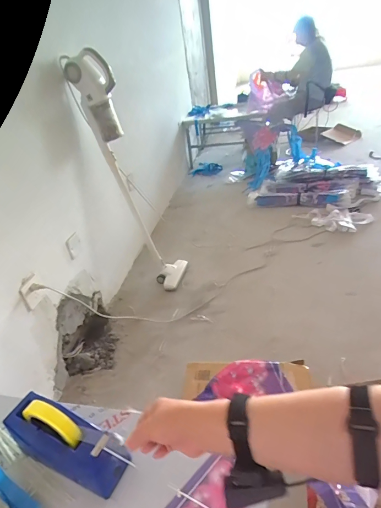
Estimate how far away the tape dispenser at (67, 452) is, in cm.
55.5
